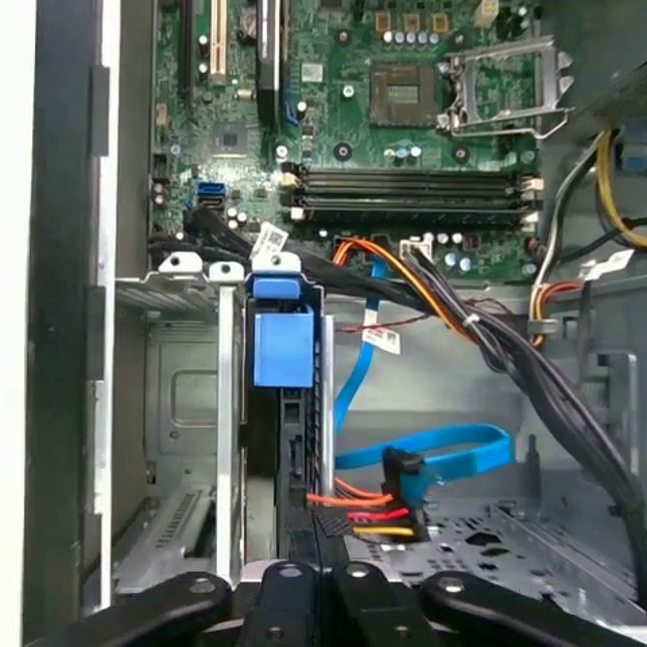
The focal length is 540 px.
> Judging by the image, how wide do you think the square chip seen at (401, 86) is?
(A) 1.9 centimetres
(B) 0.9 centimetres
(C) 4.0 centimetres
C
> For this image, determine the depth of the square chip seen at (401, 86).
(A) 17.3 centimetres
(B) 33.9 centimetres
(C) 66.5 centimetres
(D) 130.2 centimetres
B
